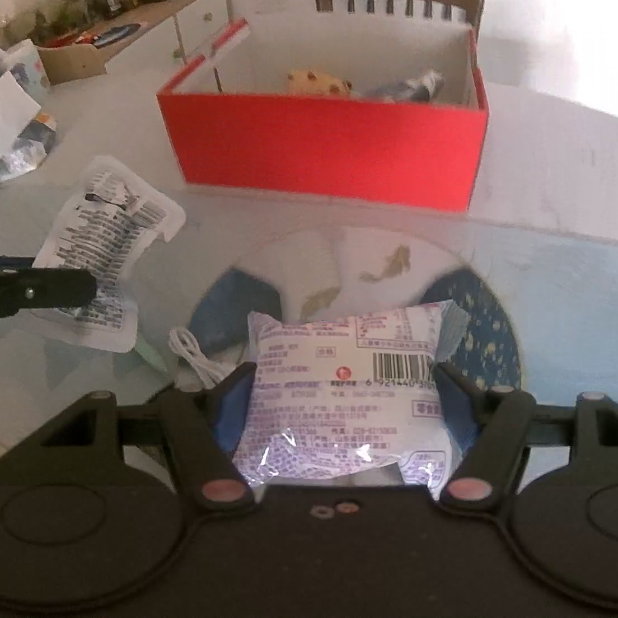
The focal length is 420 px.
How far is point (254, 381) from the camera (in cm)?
12.3
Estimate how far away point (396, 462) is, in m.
0.112
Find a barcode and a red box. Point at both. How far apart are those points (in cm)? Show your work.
Barcode: at (390, 366), depth ≈ 12.6 cm
Red box: at (234, 126), depth ≈ 33.0 cm
Gap in the image plane ≈ 18.8 cm
Depth gap = 33.0 - 12.6 = 20.4 cm
Straight-line distance = √(gap in the image plane² + depth gap²) = √(18.8² + 20.4²) = 27.7 cm
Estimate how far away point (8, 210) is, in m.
0.399
